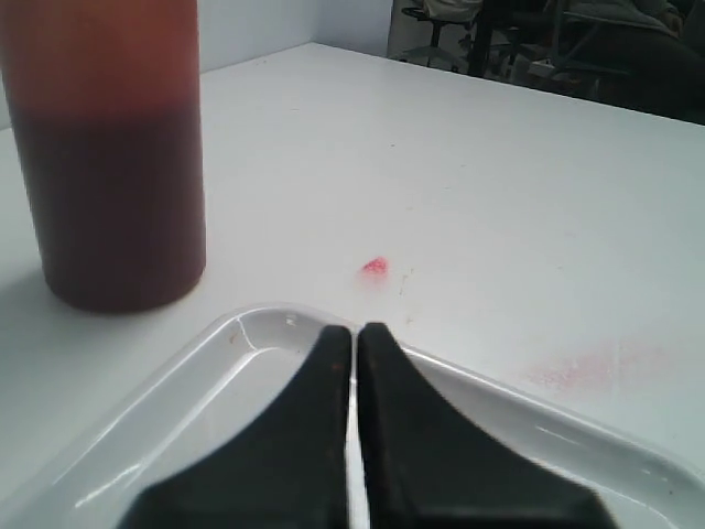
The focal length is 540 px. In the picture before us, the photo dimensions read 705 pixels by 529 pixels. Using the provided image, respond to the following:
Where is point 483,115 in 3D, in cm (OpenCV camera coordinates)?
(13.5, -12.7, 55.3)

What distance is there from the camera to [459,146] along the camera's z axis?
0.471 meters

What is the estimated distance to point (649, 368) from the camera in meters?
0.247

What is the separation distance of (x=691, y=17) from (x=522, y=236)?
251.7 cm

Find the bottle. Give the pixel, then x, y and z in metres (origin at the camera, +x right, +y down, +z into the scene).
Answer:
(109, 165), at (-0.091, -0.028, 0.206)

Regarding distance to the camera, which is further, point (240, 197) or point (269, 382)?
point (240, 197)

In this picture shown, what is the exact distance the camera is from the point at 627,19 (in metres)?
2.312

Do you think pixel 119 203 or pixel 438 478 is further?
pixel 119 203

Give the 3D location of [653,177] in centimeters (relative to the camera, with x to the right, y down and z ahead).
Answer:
(25.0, -5.1, 45.2)

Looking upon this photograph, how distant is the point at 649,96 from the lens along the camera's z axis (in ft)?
7.719

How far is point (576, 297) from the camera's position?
0.289 metres

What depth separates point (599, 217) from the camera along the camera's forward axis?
37.5cm

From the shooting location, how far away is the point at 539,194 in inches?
15.72

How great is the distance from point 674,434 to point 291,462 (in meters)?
0.205

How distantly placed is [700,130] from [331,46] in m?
0.457

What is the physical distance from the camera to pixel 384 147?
1.477 ft

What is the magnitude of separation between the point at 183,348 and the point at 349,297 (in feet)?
0.271

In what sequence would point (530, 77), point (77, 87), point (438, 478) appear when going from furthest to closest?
point (530, 77)
point (77, 87)
point (438, 478)
